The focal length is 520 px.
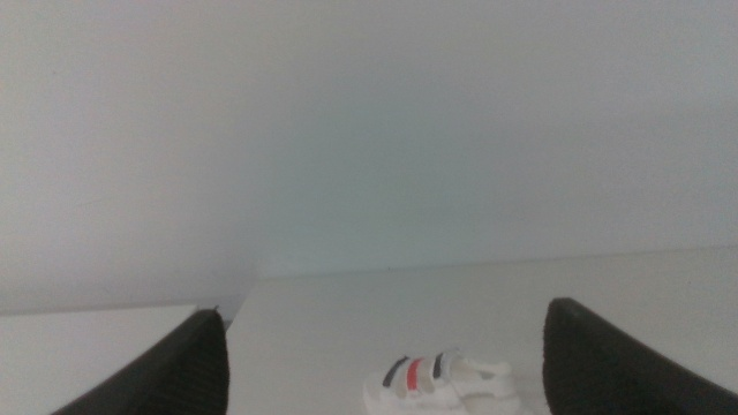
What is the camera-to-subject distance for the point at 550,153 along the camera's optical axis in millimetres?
593

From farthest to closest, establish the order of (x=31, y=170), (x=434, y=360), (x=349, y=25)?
(x=31, y=170)
(x=349, y=25)
(x=434, y=360)

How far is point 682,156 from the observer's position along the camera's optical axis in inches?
23.05

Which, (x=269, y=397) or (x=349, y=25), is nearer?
(x=269, y=397)

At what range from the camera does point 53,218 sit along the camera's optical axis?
2.176 feet

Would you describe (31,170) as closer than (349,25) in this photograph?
No

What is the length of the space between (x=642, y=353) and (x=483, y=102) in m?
0.51

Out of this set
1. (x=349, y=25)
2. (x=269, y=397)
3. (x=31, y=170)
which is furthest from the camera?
(x=31, y=170)

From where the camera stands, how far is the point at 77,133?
0.62 metres

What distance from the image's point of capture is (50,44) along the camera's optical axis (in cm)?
58.4

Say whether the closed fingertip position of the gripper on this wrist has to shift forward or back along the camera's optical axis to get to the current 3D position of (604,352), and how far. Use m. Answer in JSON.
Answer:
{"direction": "back", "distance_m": 0.027}

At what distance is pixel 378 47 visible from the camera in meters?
0.56

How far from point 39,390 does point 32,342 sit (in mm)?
111

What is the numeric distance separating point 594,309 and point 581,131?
19.7 centimetres

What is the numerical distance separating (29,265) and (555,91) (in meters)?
0.69

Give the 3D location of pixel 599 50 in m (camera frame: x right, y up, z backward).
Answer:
(0.235, 0.168, -0.550)

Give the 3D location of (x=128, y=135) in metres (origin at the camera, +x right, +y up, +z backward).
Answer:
(-0.290, 0.088, -0.618)

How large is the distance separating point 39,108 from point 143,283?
24.5 centimetres

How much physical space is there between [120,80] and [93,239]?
0.21 m

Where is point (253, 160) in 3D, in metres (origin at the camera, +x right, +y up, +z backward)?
(-0.144, 0.059, -0.620)

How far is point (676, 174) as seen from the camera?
1.949 feet

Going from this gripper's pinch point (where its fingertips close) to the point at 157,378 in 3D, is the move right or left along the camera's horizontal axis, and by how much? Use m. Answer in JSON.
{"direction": "left", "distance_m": 0.039}

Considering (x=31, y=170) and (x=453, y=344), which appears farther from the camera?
(x=31, y=170)

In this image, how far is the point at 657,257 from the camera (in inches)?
23.69

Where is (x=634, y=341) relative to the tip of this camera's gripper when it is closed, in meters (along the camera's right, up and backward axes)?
(0.043, 0.005, 0.024)

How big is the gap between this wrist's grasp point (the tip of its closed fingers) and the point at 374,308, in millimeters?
452

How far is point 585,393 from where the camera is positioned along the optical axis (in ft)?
0.33
